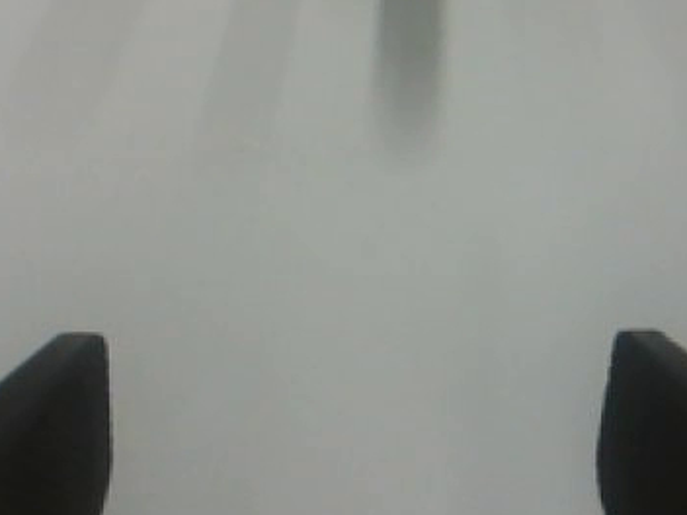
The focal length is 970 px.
The distance between the lens and pixel column 529, row 297 is 39.2 cm.
Comparing pixel column 555, row 447 with pixel column 65, row 387, the object at greater depth is pixel column 555, row 447.
Between pixel column 164, row 316 and pixel column 135, row 6, the one that lies farther from the camera is pixel column 135, row 6.
Of pixel column 225, row 39 and pixel column 270, row 369, the one nearer the lens is pixel column 270, row 369.
In the real scene, pixel column 270, row 369 and pixel column 225, row 39 are separated by 17.9 cm, point to point.
